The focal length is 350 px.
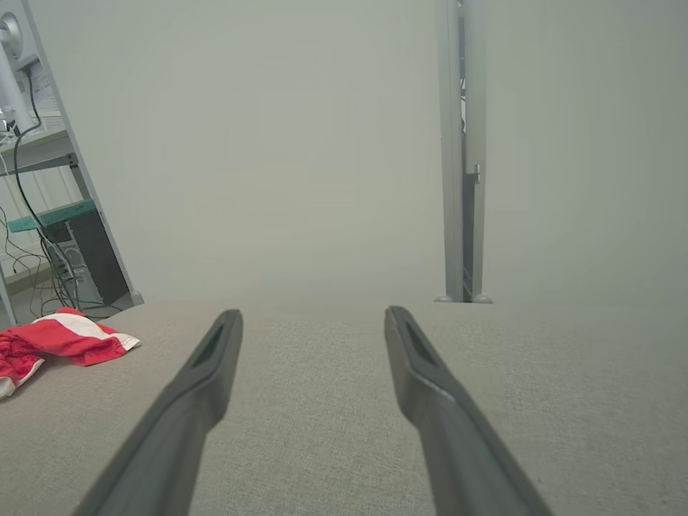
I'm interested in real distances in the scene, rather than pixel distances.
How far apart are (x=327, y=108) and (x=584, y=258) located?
544mm

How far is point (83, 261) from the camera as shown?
1535mm

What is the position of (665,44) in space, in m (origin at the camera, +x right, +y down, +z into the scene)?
(0.458, -0.306, 0.527)

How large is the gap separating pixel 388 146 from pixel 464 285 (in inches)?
12.74

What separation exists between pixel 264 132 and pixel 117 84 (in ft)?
1.381

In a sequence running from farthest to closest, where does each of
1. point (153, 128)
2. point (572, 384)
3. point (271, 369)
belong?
point (153, 128), point (271, 369), point (572, 384)

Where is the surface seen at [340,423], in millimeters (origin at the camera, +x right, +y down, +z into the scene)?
(-3, 132, 285)

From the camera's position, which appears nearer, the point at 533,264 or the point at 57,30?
the point at 533,264

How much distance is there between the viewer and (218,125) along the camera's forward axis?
78.2 cm

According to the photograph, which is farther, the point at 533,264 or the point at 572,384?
the point at 533,264

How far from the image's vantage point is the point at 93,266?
158.8 cm

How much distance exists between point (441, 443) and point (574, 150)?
0.680 metres

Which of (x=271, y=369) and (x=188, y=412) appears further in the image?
(x=271, y=369)

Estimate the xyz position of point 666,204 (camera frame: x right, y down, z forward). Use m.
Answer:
(0.511, -0.085, 0.600)

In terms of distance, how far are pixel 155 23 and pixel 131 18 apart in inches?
2.76

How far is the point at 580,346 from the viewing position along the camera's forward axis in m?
0.357

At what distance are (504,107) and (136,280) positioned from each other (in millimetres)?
1069

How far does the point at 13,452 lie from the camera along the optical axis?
0.298m

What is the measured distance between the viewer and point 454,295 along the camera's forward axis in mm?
768

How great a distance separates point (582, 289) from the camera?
0.689 meters

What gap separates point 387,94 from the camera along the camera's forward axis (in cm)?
66.2

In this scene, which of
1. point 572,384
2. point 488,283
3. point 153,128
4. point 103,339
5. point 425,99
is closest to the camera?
point 572,384

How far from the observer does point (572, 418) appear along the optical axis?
271 mm
